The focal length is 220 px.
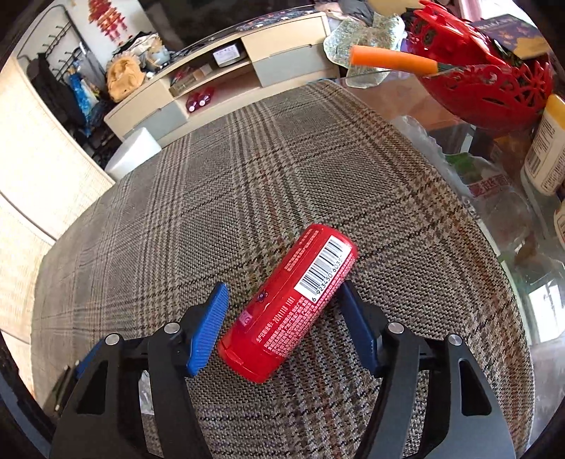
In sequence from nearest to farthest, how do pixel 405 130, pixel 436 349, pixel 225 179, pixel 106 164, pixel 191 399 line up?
pixel 436 349 < pixel 191 399 < pixel 225 179 < pixel 405 130 < pixel 106 164

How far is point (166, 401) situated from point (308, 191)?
0.521 ft

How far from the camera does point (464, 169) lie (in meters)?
0.241

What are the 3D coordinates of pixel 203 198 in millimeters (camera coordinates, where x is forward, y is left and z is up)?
(202, 77, 33)

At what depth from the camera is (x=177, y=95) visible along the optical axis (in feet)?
3.357

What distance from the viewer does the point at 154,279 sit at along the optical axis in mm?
170

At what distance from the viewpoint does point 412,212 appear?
13.1 cm

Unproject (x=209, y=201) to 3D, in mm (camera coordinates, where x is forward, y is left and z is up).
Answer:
(198, 69, 29)

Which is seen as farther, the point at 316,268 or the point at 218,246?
the point at 218,246

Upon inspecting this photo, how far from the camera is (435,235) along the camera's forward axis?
118mm

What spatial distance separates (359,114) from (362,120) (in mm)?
12

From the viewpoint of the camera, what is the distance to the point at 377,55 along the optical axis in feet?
0.455

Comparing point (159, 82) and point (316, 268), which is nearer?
point (316, 268)

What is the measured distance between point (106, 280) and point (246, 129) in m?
0.258

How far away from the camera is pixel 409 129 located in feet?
0.878

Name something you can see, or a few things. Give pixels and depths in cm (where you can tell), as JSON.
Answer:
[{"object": "red canister", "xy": [288, 303], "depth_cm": 10.1}, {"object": "glass tabletop", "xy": [417, 105]}, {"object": "red openwork basket", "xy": [494, 88]}]

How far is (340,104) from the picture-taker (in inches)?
8.59

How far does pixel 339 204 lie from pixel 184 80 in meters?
1.392
